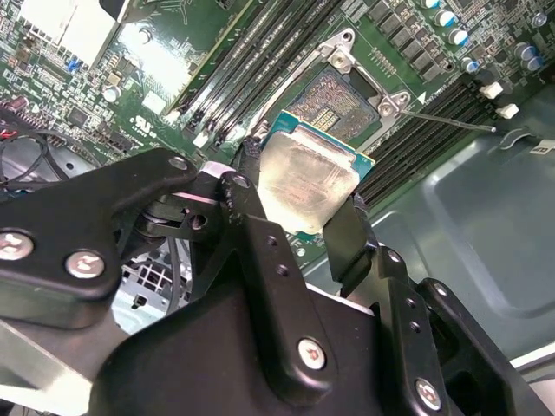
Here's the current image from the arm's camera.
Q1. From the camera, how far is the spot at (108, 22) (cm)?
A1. It's roughly 19.6 centimeters from the lens.

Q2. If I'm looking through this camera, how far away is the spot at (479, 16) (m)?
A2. 0.200 meters, roughly.

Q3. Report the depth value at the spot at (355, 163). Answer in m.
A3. Its depth is about 0.142 meters.

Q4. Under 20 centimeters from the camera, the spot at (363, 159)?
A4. Yes

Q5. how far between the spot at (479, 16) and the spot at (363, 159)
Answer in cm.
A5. roughly 13.7 centimeters

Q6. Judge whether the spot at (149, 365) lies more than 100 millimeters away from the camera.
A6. No

